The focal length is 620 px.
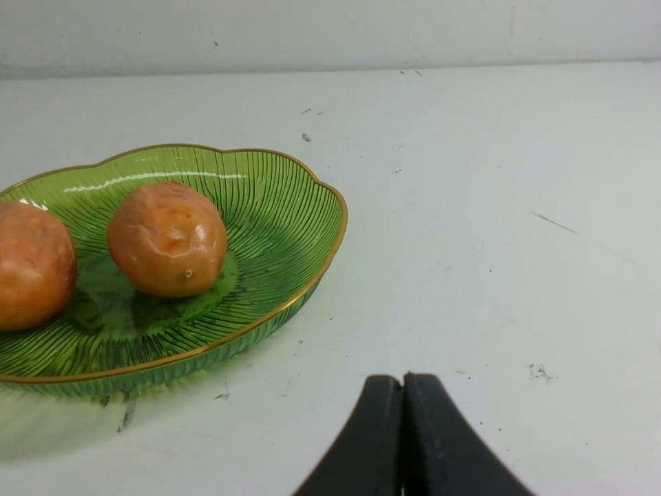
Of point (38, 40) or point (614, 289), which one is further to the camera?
point (38, 40)

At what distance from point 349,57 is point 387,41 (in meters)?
0.051

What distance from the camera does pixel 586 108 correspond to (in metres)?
0.612

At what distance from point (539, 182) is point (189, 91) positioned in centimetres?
42.1

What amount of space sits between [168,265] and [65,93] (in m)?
0.479

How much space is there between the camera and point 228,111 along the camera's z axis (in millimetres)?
666

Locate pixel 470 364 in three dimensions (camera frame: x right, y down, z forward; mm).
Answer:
(75, 63, 330)

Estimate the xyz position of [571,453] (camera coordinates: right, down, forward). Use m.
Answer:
(0.110, 0.094, 0.277)

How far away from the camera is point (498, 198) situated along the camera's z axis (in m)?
0.477

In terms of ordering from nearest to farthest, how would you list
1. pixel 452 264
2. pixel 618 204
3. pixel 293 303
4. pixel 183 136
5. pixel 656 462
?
pixel 656 462, pixel 293 303, pixel 452 264, pixel 618 204, pixel 183 136

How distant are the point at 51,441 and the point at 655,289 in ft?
1.129

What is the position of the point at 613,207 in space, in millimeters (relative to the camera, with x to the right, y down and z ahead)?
(212, -31, 455)

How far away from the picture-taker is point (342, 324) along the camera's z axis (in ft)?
1.200

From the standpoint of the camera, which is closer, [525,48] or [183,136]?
[183,136]

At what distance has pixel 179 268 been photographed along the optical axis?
1.191 feet

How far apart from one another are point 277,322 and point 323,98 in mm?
409

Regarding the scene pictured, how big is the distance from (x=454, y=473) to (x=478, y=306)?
30.0cm

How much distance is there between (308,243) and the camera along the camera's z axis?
1.379 ft

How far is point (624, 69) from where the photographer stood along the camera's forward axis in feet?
2.297

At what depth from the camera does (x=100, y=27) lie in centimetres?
77.1

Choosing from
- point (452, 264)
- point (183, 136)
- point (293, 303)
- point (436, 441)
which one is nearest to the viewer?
point (436, 441)

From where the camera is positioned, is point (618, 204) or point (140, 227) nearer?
point (140, 227)

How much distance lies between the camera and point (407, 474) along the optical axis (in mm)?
99
